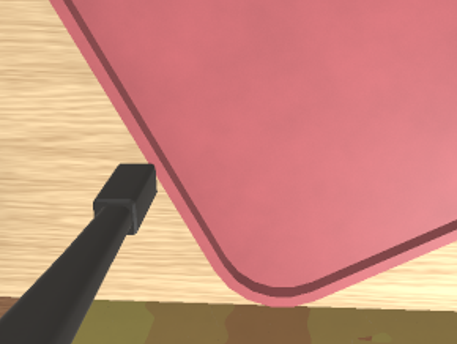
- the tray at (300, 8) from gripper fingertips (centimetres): 20.9
